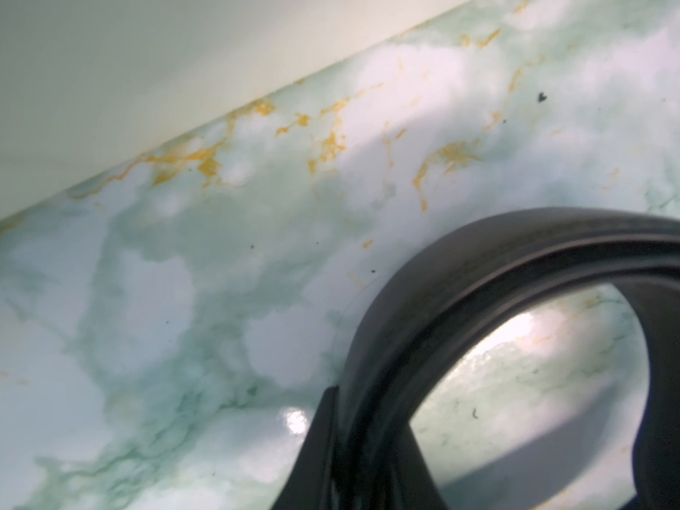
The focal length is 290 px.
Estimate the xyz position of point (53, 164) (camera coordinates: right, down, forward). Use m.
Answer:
(-0.076, -0.023, 0.079)

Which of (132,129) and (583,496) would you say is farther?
(583,496)

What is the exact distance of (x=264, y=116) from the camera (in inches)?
3.14

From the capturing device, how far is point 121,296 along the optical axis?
8.8 cm

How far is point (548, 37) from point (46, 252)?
15.5 centimetres

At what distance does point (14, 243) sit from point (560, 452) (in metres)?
0.188

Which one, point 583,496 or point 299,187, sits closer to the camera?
point 299,187

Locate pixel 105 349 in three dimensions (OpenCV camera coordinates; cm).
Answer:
(-7.0, 2.6, 9.1)

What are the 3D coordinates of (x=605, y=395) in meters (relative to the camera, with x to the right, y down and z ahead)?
(0.098, 0.048, 0.104)

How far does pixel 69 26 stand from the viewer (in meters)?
0.071

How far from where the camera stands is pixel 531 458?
107mm

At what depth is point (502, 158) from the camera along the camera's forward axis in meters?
0.085

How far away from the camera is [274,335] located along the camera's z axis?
9.3cm

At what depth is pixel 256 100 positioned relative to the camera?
7.9cm

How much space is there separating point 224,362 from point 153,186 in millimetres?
53

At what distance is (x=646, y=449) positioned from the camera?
4.09 inches

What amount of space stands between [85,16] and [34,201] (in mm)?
47

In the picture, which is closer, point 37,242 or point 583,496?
point 37,242

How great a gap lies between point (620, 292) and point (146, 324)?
15.5 cm

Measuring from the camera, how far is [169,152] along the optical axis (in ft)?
0.263

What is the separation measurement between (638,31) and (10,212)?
0.187 meters
